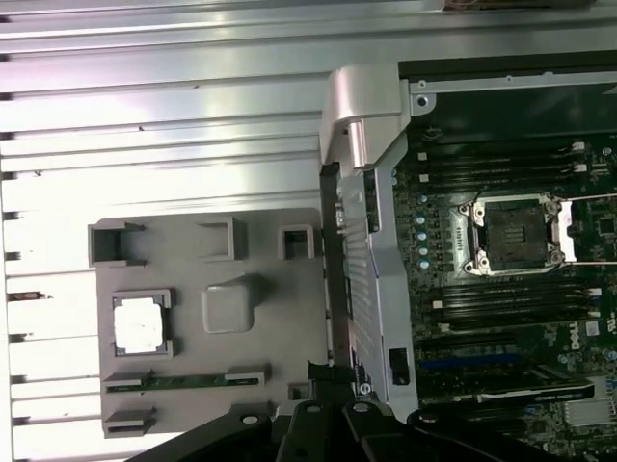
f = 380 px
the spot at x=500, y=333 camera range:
36 centimetres
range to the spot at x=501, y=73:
21 centimetres
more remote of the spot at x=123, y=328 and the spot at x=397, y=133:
the spot at x=123, y=328
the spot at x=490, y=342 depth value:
36 centimetres
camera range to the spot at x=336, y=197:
36 centimetres
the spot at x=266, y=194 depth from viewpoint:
38 centimetres
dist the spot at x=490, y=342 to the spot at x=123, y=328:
34 centimetres
